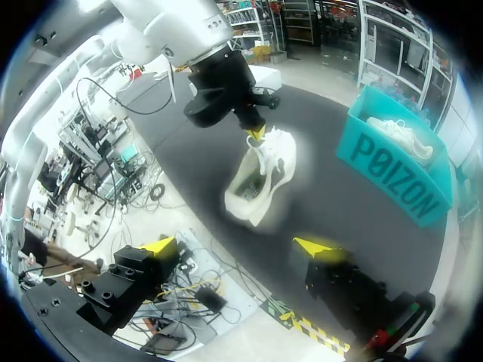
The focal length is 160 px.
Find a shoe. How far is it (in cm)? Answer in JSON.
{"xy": [267, 167], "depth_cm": 33.1}
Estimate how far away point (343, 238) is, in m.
0.298
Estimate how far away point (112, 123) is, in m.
2.947
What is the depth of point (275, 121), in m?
0.540
